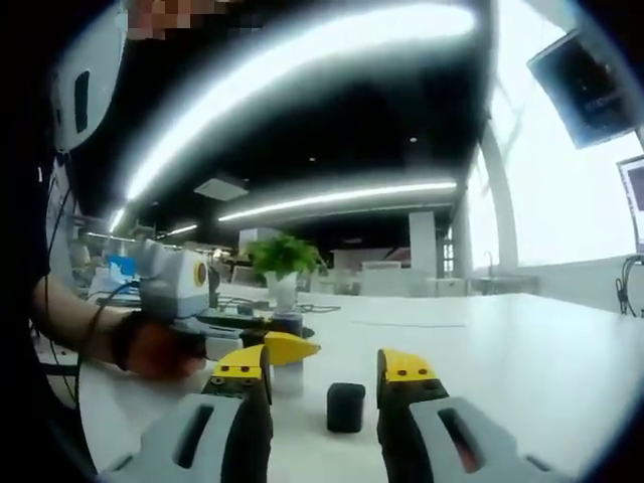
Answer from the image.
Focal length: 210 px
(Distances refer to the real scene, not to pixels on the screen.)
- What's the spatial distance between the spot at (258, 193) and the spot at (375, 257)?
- 311cm
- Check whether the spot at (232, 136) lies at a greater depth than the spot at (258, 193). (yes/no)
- No
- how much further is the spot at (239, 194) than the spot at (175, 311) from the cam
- 362cm
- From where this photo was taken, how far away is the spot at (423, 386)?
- 6cm
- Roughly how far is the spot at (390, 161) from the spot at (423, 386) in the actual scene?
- 338cm
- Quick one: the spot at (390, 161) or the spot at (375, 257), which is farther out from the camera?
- The spot at (375, 257)
